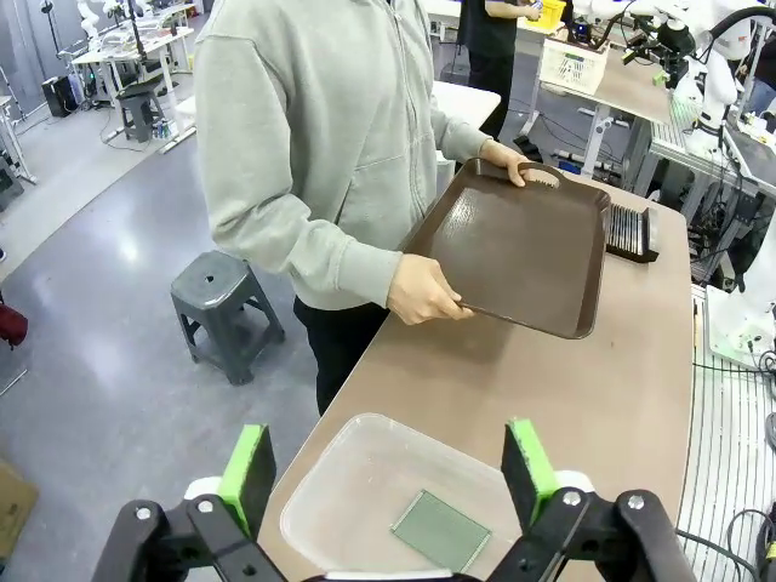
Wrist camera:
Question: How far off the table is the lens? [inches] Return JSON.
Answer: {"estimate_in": 24.4}

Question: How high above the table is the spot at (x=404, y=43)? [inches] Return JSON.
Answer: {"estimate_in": 17.1}

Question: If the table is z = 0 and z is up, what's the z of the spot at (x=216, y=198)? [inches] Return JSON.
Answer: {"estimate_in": 11.9}

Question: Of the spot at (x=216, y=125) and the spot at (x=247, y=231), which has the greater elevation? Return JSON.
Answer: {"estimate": "spot at (x=216, y=125)"}

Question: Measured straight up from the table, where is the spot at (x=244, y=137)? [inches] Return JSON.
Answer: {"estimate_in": 14.9}

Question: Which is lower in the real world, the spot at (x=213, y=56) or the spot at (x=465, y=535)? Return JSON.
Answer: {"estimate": "spot at (x=465, y=535)"}

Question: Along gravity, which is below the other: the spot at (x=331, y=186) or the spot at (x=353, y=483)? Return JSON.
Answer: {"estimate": "spot at (x=353, y=483)"}

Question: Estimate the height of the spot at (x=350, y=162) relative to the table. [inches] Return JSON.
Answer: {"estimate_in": 11.7}

